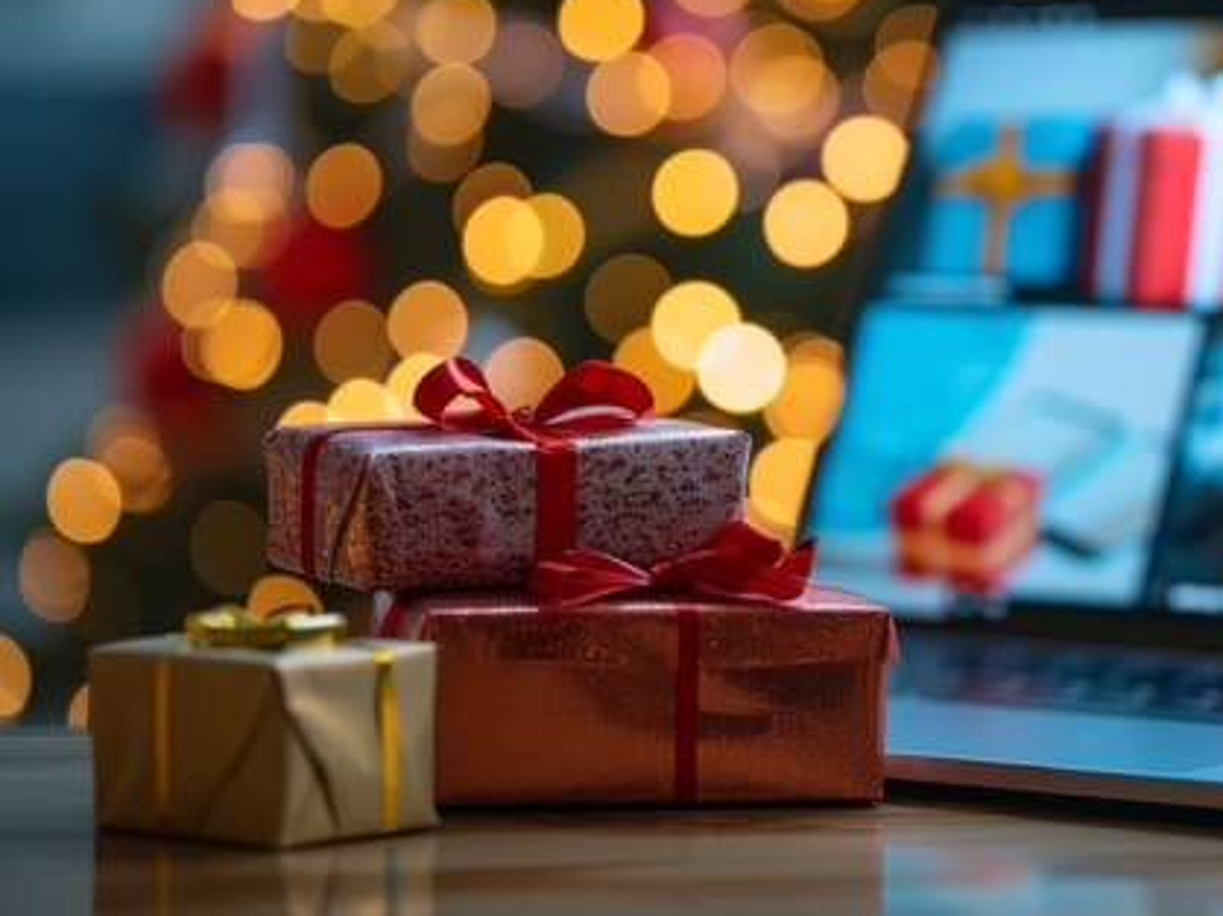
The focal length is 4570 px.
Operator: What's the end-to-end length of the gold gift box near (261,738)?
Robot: 0.3 feet
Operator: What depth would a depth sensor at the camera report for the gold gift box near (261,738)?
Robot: 4.1 feet
